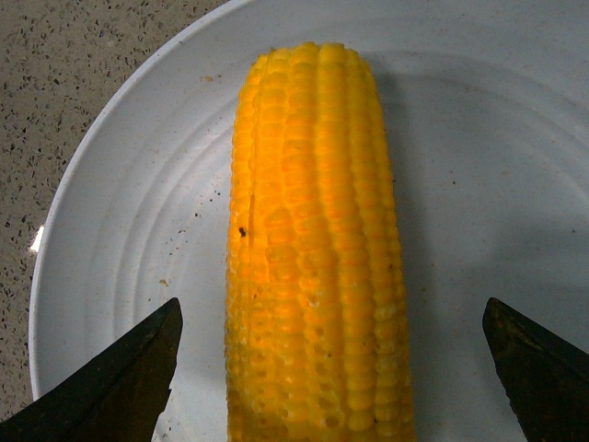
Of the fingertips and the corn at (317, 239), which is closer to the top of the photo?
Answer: the corn at (317, 239)
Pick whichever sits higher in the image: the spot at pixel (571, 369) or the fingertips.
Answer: the fingertips
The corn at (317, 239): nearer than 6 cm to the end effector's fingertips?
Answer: yes
